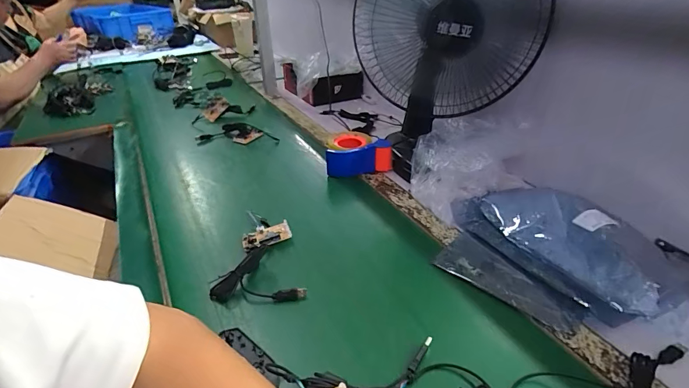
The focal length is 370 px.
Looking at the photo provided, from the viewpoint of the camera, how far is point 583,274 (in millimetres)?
524

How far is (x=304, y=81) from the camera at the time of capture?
117.1cm

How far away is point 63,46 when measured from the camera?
146.0cm

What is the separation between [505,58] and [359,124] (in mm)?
512

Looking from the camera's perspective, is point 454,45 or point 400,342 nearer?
point 400,342

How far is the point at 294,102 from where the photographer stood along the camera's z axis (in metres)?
1.28

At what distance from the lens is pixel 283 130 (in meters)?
1.08

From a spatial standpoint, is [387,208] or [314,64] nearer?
[387,208]

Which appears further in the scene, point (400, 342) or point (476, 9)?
point (476, 9)

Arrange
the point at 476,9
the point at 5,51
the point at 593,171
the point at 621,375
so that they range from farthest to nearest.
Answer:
the point at 5,51 → the point at 593,171 → the point at 476,9 → the point at 621,375

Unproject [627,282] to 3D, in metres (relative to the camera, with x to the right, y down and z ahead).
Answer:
(0.390, 0.121, 0.503)

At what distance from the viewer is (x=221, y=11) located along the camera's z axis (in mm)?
2213

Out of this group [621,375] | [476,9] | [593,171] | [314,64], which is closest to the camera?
[621,375]

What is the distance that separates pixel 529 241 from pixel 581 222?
8.3cm

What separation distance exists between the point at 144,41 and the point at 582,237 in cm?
265.7

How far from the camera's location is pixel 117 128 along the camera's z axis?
1.08 m

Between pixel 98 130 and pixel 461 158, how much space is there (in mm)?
1081

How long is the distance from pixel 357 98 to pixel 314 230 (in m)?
0.75

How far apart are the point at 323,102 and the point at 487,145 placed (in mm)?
691

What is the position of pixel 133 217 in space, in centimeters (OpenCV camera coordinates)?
(-38.8, 4.2, 67.3)

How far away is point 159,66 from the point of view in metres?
1.80

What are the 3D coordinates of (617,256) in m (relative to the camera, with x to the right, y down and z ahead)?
(0.403, 0.092, 0.540)

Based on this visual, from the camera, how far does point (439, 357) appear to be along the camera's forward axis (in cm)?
43.0
